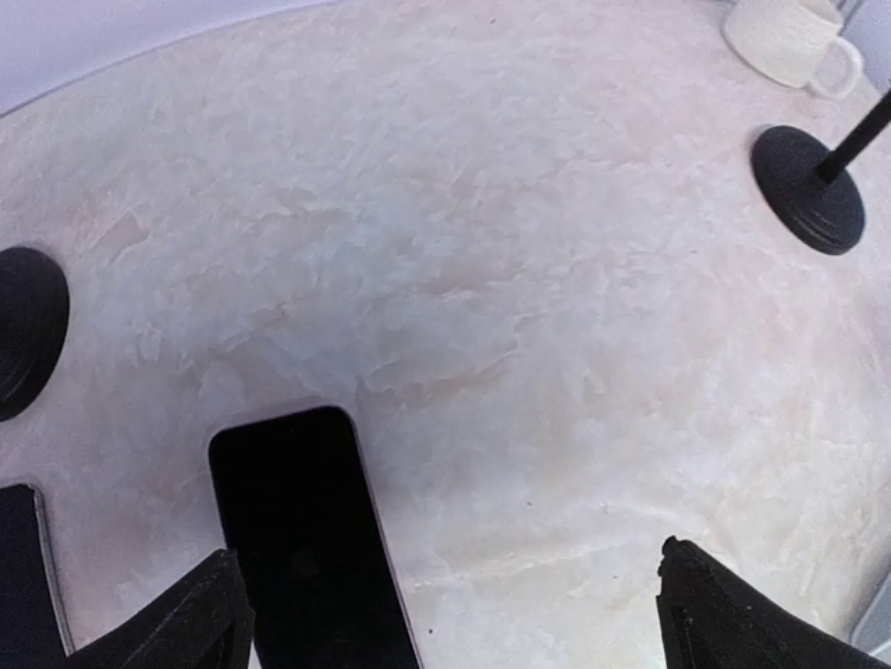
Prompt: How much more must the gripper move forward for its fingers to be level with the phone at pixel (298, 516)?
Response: 3.2 in.

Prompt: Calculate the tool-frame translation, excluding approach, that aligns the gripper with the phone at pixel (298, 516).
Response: Left by 2.6 in; down by 2.8 in.

